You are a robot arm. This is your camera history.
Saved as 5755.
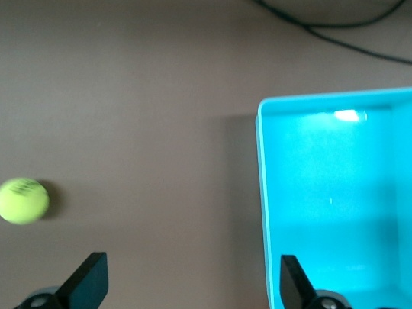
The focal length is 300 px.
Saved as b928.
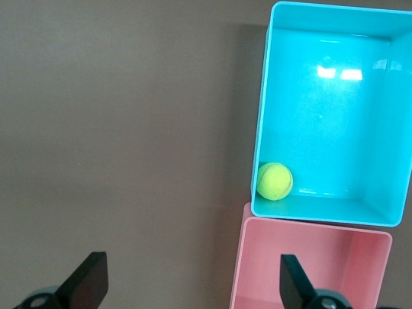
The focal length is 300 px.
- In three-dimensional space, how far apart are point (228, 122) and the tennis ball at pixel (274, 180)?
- 13.4cm
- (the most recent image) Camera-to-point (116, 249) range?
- 59.0cm
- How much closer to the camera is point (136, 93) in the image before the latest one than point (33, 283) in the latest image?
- 14.0cm
